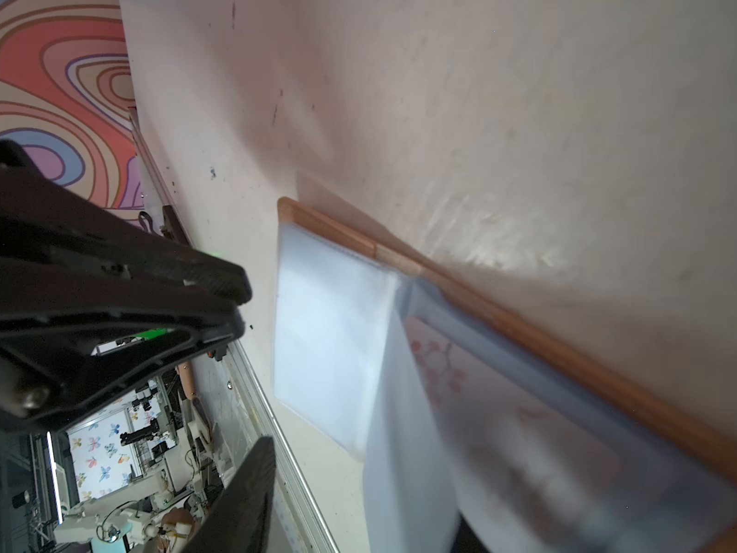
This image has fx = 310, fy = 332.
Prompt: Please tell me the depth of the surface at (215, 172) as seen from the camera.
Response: 222 mm from the camera.

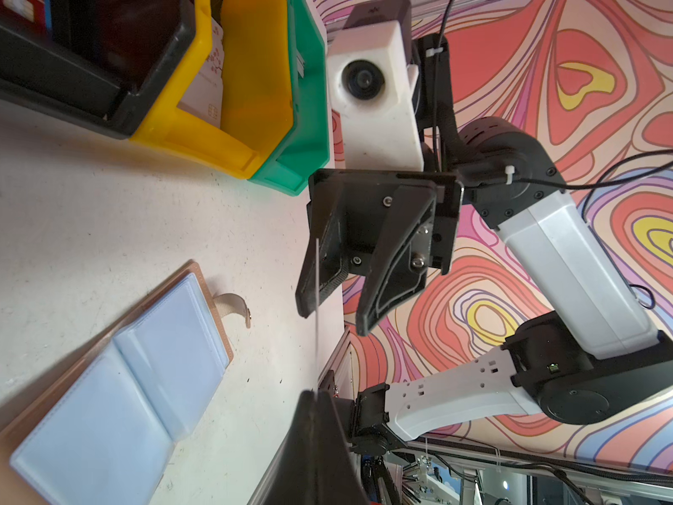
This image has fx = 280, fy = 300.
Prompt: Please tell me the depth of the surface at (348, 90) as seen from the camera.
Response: 148 mm from the camera.

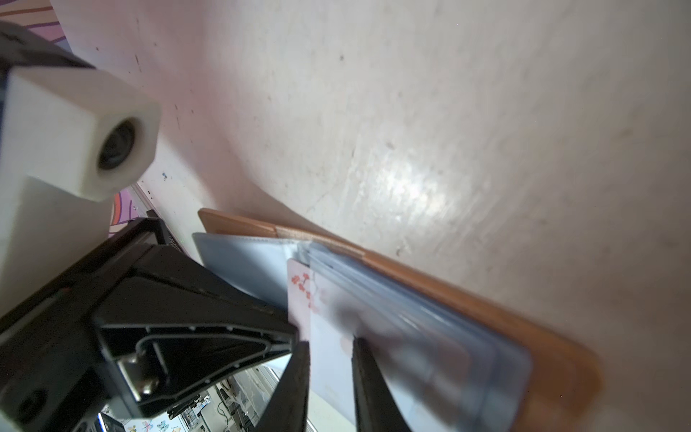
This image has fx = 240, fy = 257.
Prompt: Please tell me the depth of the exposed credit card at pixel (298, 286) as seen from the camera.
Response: 114 mm from the camera.

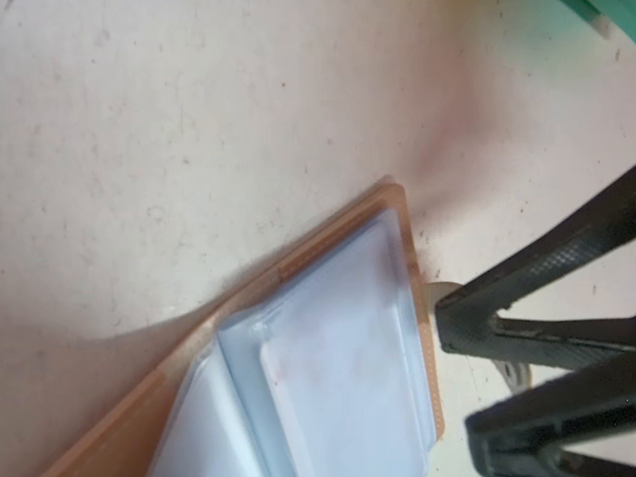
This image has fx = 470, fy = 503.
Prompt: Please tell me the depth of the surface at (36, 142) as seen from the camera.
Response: 78 mm from the camera.

